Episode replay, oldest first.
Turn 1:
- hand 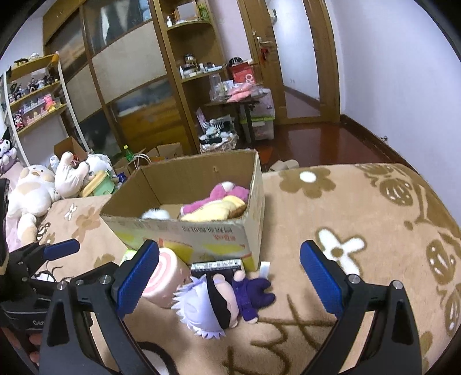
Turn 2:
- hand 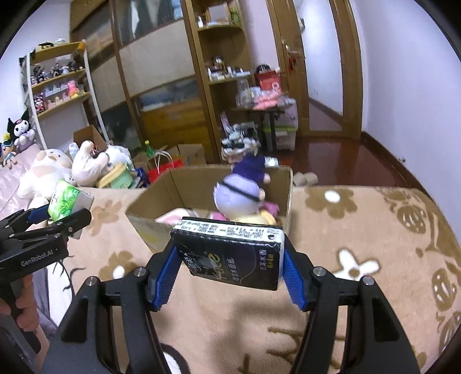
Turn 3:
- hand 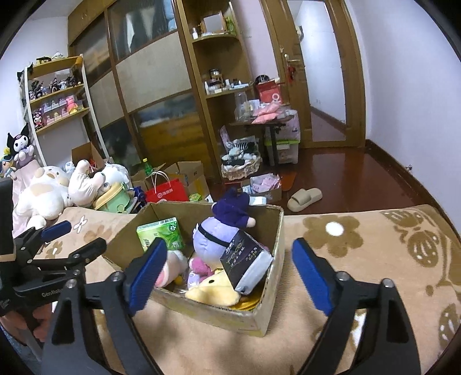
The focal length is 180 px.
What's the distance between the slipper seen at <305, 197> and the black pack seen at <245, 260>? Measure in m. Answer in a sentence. Taking depth into account, the slipper seen at <305, 197> and the black pack seen at <245, 260> are 0.91 metres apart.
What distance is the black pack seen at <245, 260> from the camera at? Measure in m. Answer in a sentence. In this image, the depth of the black pack seen at <245, 260> is roughly 0.15 metres.
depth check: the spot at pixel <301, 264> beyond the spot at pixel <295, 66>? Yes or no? No
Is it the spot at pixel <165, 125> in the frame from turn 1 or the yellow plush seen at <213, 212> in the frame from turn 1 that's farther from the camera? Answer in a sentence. Comparing the yellow plush seen at <213, 212> in the frame from turn 1 and the spot at pixel <165, 125> in the frame from turn 1, the more distant object is the spot at pixel <165, 125> in the frame from turn 1.
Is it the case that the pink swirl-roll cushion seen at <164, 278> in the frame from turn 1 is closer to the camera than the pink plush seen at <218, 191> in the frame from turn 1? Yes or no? Yes
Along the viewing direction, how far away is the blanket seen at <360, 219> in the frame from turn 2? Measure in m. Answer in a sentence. The picture puts the blanket seen at <360, 219> in the frame from turn 2 at a depth of 0.27 metres.
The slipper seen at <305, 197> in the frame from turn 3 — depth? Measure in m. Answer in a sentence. The z-distance from the camera to the slipper seen at <305, 197> in the frame from turn 3 is 0.96 metres.
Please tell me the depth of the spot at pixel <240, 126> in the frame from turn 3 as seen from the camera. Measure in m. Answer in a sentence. The spot at pixel <240, 126> in the frame from turn 3 lies at roughly 1.38 metres from the camera.
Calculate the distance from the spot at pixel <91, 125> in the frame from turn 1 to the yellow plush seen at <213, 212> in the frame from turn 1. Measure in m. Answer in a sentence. Measured in 3D, the distance from the spot at pixel <91, 125> in the frame from turn 1 to the yellow plush seen at <213, 212> in the frame from turn 1 is 1.87 metres.
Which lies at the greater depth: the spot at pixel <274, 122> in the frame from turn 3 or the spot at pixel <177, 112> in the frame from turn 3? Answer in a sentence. Seen from the camera, of the spot at pixel <274, 122> in the frame from turn 3 and the spot at pixel <177, 112> in the frame from turn 3 the further one is the spot at pixel <177, 112> in the frame from turn 3.
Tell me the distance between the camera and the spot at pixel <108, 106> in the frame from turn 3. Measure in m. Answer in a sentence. The range from the camera to the spot at pixel <108, 106> in the frame from turn 3 is 1.22 metres.
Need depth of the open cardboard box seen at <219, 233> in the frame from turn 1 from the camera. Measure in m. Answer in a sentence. The scene depth at the open cardboard box seen at <219, 233> in the frame from turn 1 is 0.18 metres.
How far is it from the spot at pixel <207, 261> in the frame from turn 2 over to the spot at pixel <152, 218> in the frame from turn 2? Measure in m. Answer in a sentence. From the spot at pixel <207, 261> in the frame from turn 2 to the spot at pixel <152, 218> in the frame from turn 2 it is 0.25 metres.
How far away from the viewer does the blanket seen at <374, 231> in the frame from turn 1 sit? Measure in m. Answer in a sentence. In camera coordinates, the blanket seen at <374, 231> in the frame from turn 1 has a depth of 0.20 metres.
